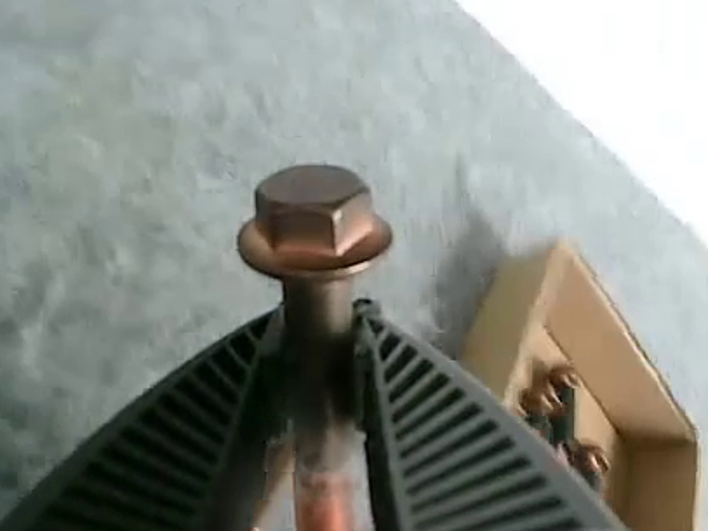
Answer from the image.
From the camera's point of view, is the copper bolt @ (313,221) or the spot at pixel (611,220) farther away? spot at pixel (611,220)
Which sits further from the lens, the spot at pixel (421,420) or the spot at pixel (564,430)? spot at pixel (564,430)
is the camera less than 10 inches away from the spot at pixel (320,382) Yes.
How far do you reckon the copper bolt @ (313,221) is from the spot at pixel (404,397)? [inches] Just the number. 1.0
Find the distance between the spot at pixel (442,162) and the camera. [inches] Just the number. 18.2
